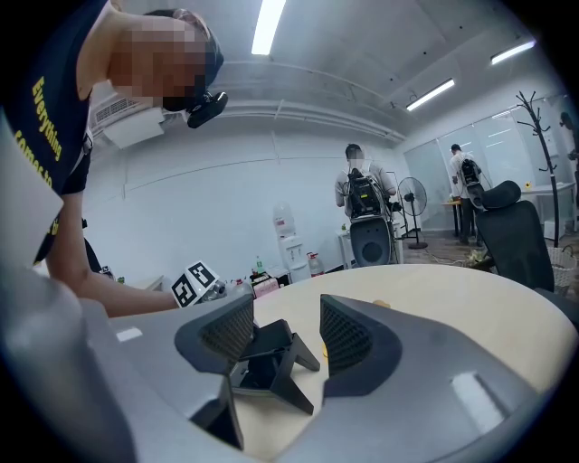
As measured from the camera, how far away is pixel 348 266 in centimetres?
218.7

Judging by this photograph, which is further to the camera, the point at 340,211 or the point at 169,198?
the point at 340,211

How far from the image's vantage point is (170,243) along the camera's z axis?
61.25 inches

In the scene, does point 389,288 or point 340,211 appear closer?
point 389,288

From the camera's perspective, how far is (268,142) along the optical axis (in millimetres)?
2054

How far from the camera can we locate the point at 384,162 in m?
3.015

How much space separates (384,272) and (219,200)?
199.7 centimetres

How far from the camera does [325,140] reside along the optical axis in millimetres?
2420

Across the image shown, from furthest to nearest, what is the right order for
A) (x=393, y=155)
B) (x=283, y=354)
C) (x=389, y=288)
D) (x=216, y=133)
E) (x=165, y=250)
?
(x=393, y=155), (x=216, y=133), (x=165, y=250), (x=389, y=288), (x=283, y=354)

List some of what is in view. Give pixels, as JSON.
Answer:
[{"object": "telephone", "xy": [267, 362]}]

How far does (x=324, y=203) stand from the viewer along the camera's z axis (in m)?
2.324

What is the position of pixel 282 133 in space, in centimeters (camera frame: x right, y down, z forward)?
(-11.0, -170.9, 214.0)

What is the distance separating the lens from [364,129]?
2.336m

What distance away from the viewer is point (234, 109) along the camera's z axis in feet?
4.745

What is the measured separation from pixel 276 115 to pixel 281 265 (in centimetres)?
228.9

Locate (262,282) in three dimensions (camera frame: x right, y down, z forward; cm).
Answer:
(-25.2, 51.7, 125.7)

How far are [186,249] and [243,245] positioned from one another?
817 mm

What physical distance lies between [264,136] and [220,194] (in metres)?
1.252
